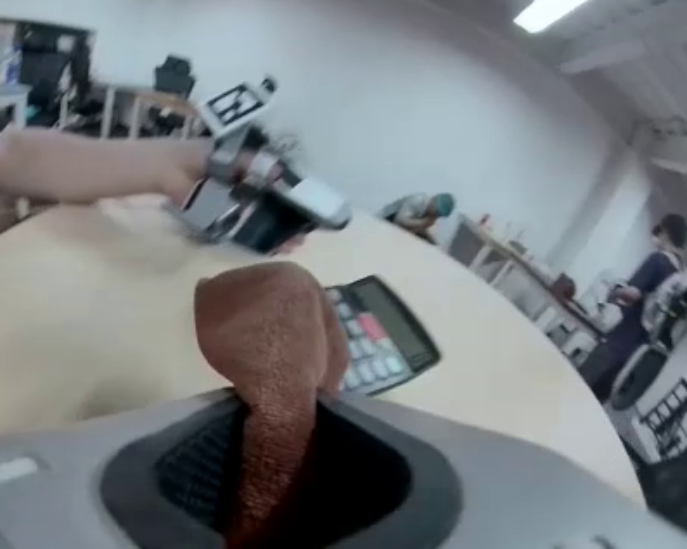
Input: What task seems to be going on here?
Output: Handling a brown, soft-looking item at a table
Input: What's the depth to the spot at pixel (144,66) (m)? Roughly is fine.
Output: 2.5
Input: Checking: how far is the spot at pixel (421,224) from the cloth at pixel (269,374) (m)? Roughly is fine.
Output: 2.5
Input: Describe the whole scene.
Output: A tilted wide-angle view shows a pale round table in a white-walled room, with a calculator on it and a brown, textured, soft-looking item held at the gripper in the foreground. An arm with another handheld device carrying a black-and-white marker reaches in from the left. Other people, tables and chairs are visible in the background.
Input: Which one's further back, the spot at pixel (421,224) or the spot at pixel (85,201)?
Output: spot at pixel (421,224)
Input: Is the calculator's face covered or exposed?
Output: The calculator's screen and many of its keys are exposed.
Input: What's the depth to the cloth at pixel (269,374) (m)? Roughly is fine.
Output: 0.1
